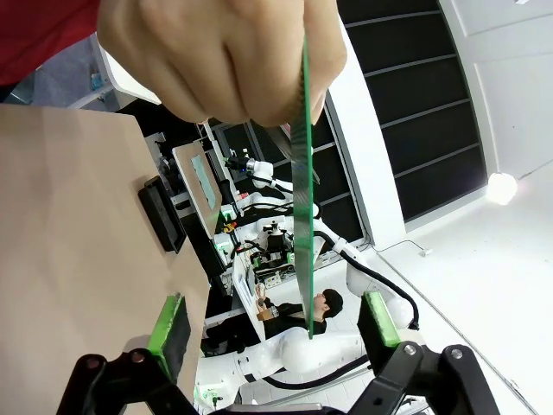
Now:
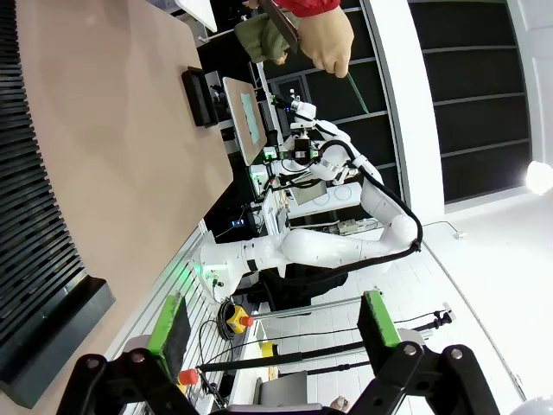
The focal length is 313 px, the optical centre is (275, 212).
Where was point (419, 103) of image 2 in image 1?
[367, 128]
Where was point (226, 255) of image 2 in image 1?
[221, 373]
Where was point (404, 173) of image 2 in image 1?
[360, 200]
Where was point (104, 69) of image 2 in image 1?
[50, 264]
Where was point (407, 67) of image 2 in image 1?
[350, 95]
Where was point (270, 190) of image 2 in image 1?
[236, 254]
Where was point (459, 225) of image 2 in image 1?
[422, 241]
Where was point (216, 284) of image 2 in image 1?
[216, 400]
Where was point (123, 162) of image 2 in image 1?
hidden
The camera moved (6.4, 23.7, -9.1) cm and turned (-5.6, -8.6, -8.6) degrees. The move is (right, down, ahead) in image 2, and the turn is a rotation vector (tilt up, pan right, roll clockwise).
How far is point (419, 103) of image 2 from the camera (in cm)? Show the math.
Match in image 1: (367, 128)
Lens distortion: too large to triangulate
Depth by eye ≈ 426.5 cm
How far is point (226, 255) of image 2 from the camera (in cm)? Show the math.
Match in image 1: (221, 373)
Lens distortion: too large to triangulate
Depth by eye ≈ 101.3 cm
